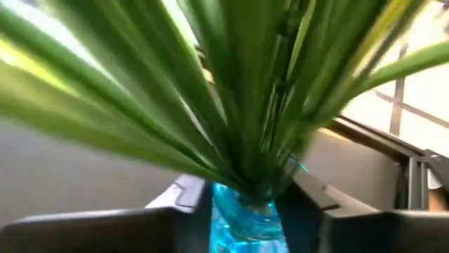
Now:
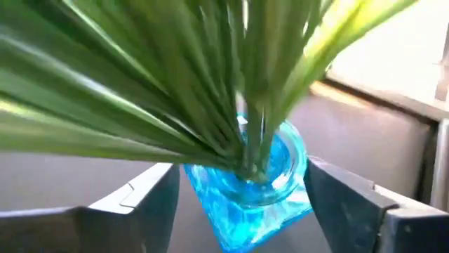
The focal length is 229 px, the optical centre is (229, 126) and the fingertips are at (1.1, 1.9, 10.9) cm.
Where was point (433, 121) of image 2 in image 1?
[402, 158]
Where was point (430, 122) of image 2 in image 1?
[399, 160]
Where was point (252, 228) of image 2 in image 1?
out of view
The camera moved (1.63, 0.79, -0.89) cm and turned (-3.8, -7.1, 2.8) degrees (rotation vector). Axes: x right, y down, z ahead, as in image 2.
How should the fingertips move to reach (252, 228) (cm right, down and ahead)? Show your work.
Same point in image 1: out of view, so can't triangulate
Estimated depth ≈ 11.4 cm
Right of the camera = (x - centre x) · depth / focal length = (252 - 229) · 11.4 / 229 = 1.1 cm
Down from the camera = (y - centre y) · depth / focal length = (228 - 126) · 11.4 / 229 = 5.1 cm
Offset = (right, down, depth) - fingertips = (1.1, 5.1, 11.4) - (1.1, 1.9, 10.9) = (0.0, 3.2, 0.5) cm
Would the fingertips close on that exact spot? no
